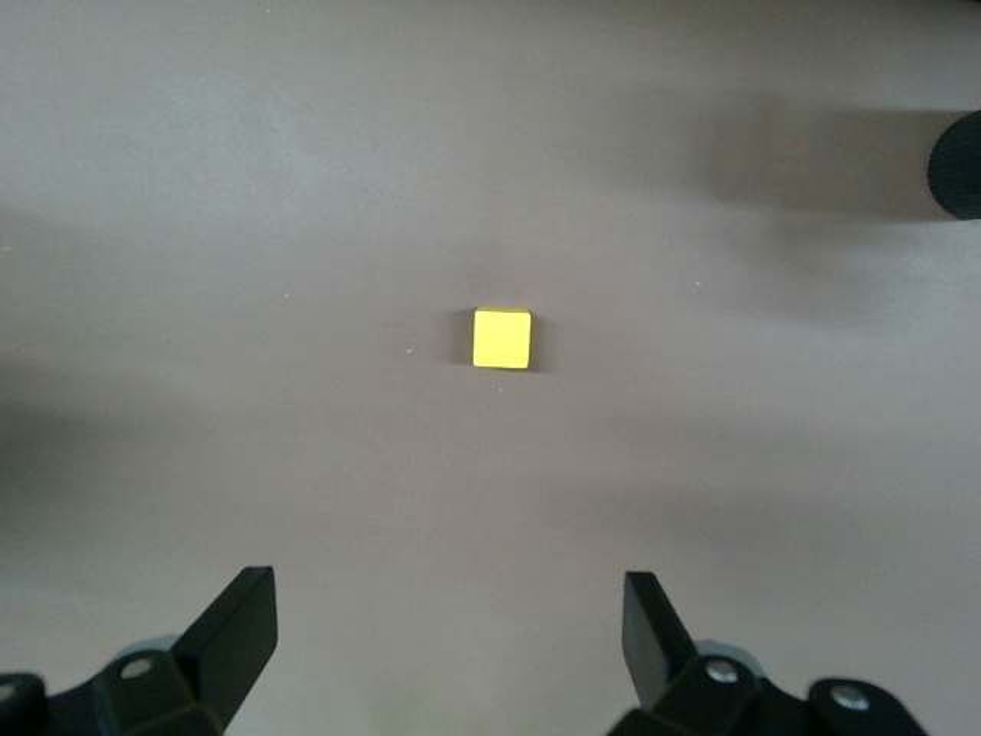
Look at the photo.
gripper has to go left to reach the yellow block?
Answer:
no
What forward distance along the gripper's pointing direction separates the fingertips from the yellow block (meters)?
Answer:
0.380
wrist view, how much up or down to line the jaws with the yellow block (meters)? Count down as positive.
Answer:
-0.052
